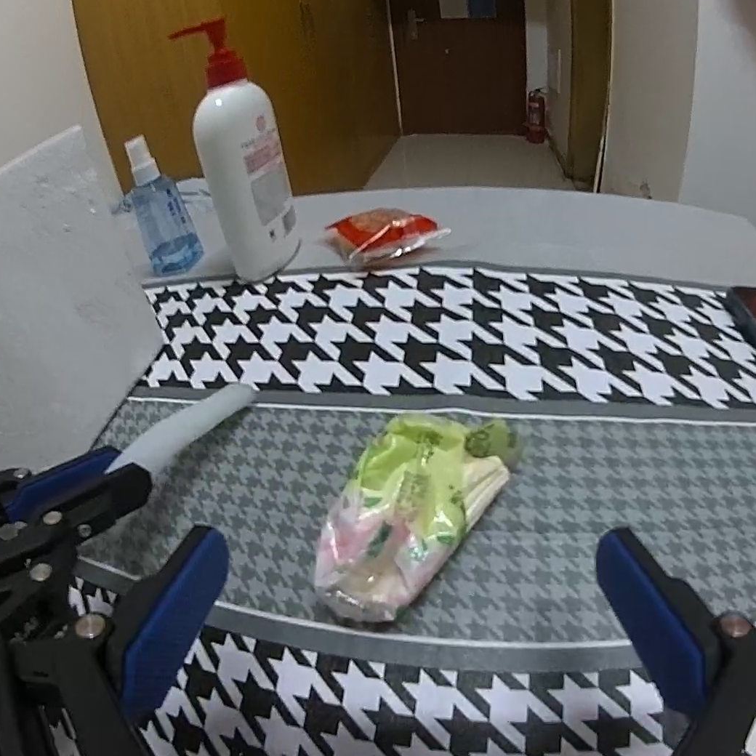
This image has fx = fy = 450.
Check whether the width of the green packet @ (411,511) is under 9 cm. Yes
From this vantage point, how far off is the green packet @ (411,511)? About 5.5 in
